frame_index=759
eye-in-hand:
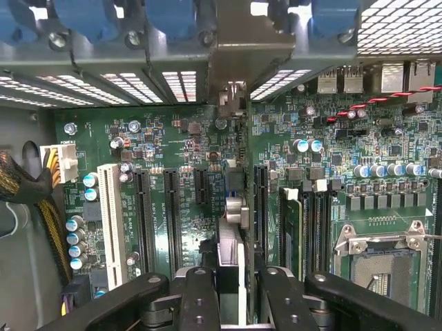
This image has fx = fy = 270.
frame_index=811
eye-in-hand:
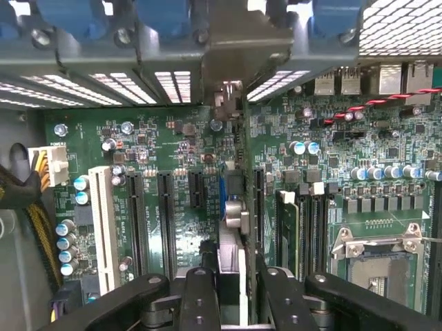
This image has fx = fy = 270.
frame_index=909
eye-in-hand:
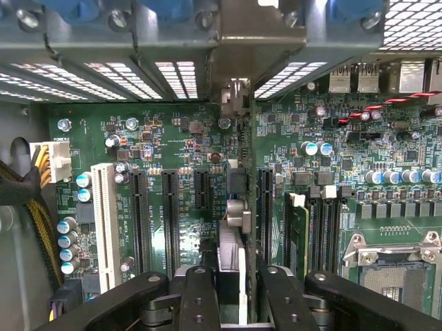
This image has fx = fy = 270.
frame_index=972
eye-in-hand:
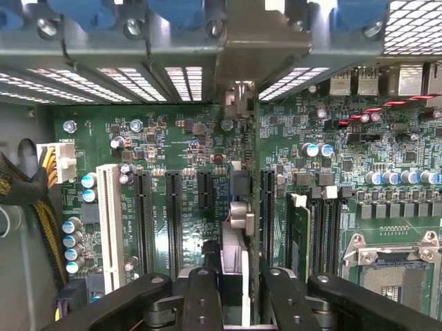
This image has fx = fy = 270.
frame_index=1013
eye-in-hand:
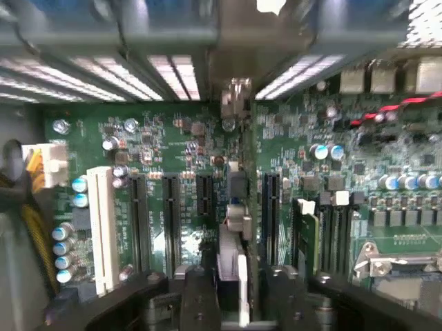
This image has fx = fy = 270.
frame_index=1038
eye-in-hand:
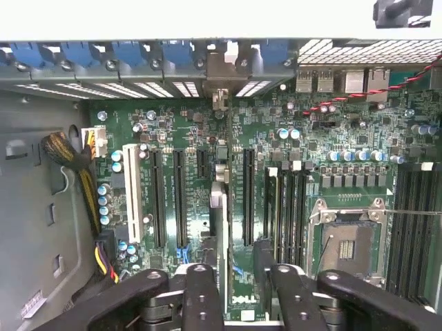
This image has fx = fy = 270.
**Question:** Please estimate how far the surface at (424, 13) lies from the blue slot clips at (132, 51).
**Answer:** Looks like 4.1 inches.

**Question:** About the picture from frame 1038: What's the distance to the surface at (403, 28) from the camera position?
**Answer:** The depth is 3.4 inches.

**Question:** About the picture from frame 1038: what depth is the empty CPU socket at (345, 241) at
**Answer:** It's 10.2 inches away.

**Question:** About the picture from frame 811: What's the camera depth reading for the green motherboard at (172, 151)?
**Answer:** That's 7.2 inches.

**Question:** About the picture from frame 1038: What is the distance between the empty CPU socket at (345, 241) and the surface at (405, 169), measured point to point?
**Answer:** ~3.4 inches

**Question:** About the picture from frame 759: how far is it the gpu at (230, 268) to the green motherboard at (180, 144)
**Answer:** That's roughly 4.0 inches.

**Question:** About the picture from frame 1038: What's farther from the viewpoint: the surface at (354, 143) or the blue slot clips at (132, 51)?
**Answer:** I think the surface at (354, 143).

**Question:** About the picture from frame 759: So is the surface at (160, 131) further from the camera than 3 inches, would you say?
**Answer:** Yes.

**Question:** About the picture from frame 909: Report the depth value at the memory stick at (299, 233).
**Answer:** Estimated at 6.5 inches.

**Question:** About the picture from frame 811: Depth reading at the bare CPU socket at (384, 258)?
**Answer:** The depth is 8.1 inches.

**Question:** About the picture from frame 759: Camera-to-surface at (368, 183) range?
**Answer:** Roughly 7.9 inches.

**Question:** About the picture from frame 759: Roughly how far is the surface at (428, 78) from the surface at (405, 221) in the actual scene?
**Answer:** That's roughly 4.2 inches.

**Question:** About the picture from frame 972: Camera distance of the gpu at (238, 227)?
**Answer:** The depth is 5.0 inches.

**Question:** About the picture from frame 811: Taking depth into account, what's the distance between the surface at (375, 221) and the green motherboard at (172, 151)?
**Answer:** Roughly 6.3 inches.

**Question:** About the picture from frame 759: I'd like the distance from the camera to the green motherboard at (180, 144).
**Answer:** Somewhere near 7.4 inches.

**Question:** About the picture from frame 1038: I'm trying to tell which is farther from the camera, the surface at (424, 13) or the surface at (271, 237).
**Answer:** Probably the surface at (271, 237).

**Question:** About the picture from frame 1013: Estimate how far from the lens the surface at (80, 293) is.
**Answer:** Looks like 6.8 inches.

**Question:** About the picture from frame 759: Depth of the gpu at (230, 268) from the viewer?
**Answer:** Looks like 4.4 inches.

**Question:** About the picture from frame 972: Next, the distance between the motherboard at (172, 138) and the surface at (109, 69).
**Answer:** Looks like 3.8 inches.

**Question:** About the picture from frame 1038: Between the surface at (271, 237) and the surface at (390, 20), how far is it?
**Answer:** Estimated: 7.9 inches.

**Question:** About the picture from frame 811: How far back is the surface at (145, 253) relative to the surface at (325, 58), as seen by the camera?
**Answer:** It's 4.3 inches farther away.

